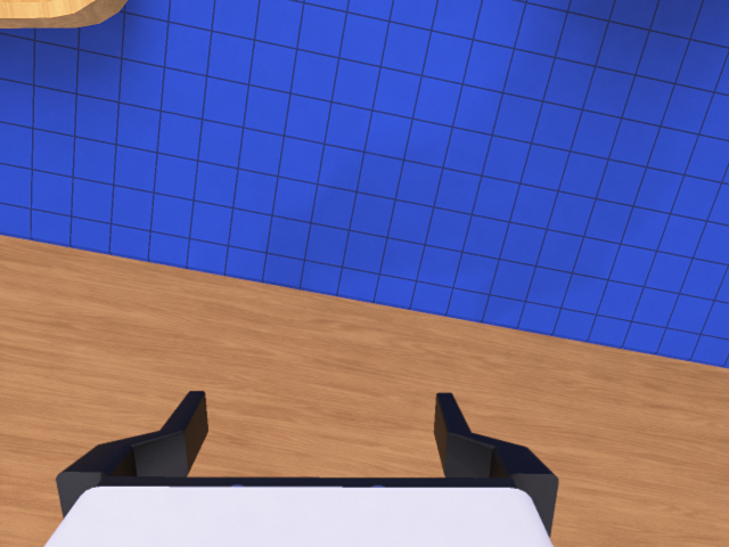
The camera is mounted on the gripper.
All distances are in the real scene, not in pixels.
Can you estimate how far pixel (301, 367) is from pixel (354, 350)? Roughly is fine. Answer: About 5 in.
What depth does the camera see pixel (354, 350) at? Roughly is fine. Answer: About 41 in.
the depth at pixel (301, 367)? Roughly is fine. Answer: About 42 in.
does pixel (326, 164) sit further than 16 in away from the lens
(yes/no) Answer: No.
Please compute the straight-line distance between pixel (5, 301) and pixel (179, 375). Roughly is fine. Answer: About 14 in.
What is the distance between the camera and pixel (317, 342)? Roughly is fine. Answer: About 41 in.
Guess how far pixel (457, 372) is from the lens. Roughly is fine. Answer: About 42 in.
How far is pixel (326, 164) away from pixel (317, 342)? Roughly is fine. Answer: About 34 in.
